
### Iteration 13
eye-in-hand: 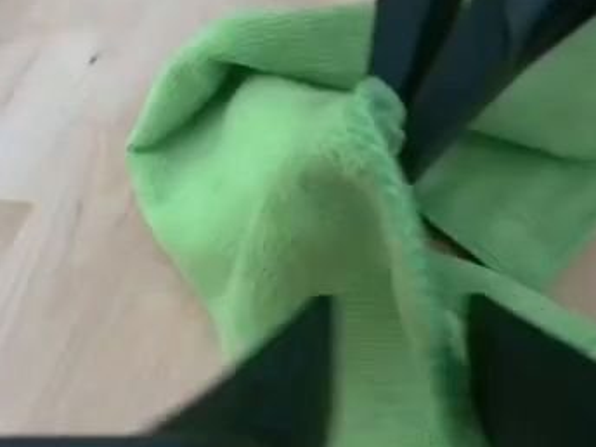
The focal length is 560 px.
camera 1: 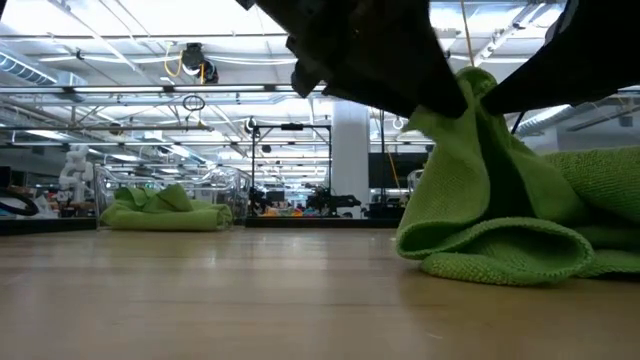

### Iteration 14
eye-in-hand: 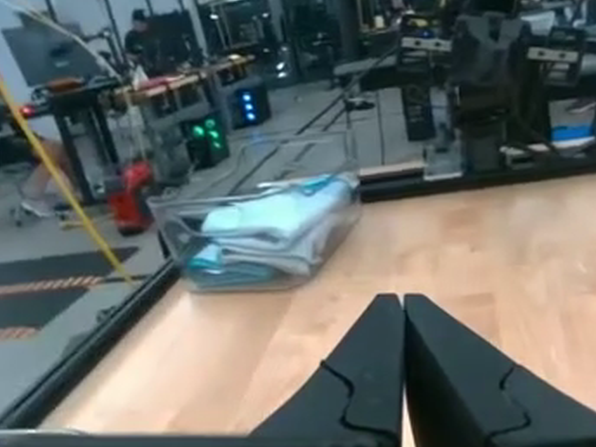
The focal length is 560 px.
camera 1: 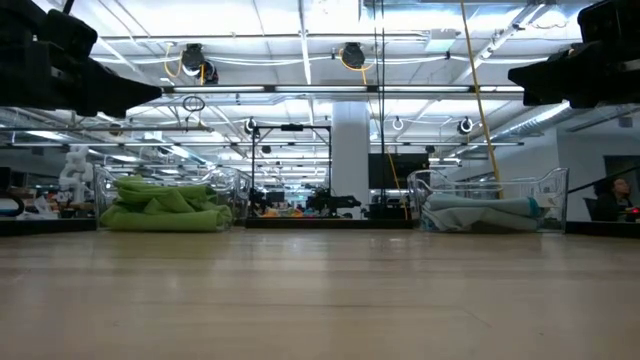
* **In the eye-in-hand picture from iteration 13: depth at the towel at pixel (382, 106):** 10 centimetres
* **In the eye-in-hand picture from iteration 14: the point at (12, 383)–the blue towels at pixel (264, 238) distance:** 225 centimetres
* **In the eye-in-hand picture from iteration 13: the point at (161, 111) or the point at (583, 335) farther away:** the point at (161, 111)
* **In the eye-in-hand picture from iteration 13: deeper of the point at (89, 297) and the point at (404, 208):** the point at (89, 297)
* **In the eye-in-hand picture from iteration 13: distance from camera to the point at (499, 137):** 21 centimetres
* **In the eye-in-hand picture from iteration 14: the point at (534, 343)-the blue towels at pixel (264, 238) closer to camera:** the point at (534, 343)
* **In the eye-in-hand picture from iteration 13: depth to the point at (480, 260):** 20 centimetres
